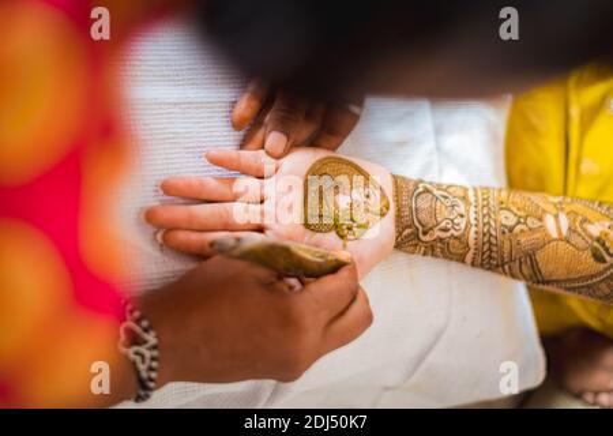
Input: Please, the length of the bracelet located at (139, 350), in millimetres?
Output: around 62 millimeters
Input: Tell me how far into the scene the bracelet located at (139, 350) sits, measured from the camera. [millimetres]
Output: around 706 millimeters
